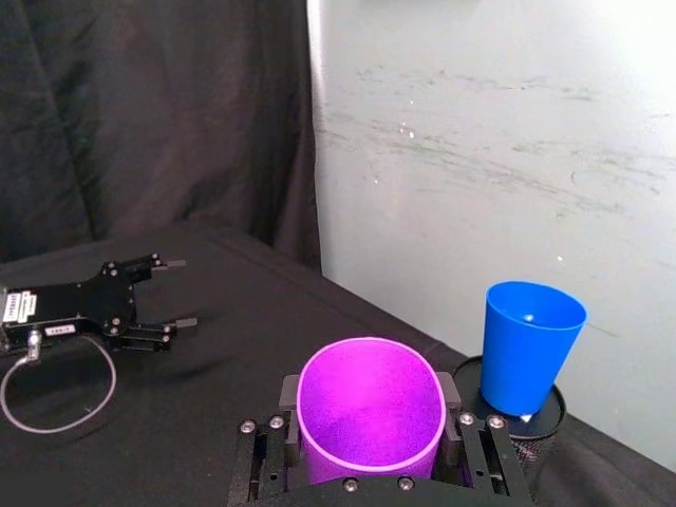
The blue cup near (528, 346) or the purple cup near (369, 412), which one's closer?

the purple cup

